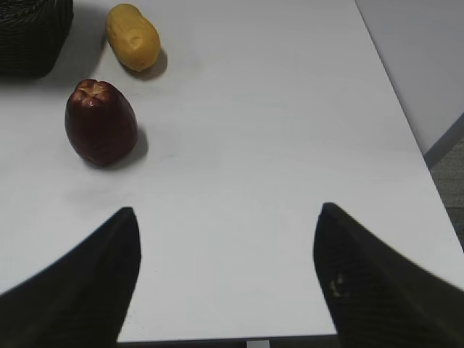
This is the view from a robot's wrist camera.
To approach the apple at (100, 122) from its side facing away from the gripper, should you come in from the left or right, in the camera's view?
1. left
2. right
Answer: 1
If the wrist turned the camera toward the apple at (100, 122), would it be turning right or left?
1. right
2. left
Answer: 2
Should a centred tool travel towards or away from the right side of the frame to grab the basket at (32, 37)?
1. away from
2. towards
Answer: 1
